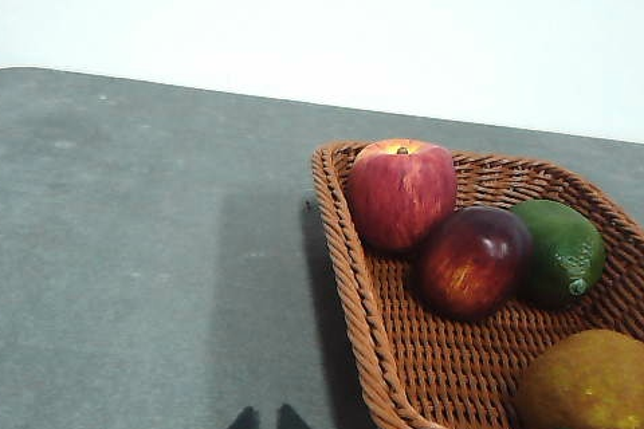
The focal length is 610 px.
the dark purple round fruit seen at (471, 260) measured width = 6.9 cm
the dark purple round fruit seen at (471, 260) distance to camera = 32.8 cm
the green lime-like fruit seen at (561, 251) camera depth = 35.0 cm
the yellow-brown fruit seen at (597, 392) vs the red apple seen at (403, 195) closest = The yellow-brown fruit
